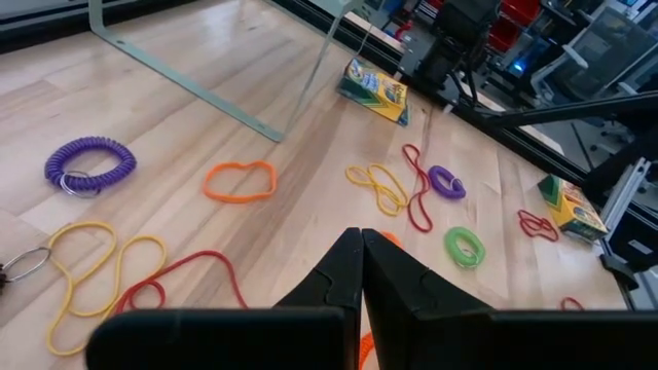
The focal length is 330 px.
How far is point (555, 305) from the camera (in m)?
0.38
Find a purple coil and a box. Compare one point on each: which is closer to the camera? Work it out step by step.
Purple coil: at (455, 193), depth ≈ 42.9 cm
Box: at (366, 85), depth ≈ 47.3 cm
Depths: 42.9 < 47.3
Closer: purple coil
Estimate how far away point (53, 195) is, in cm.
22.2
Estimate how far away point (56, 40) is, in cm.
31.2
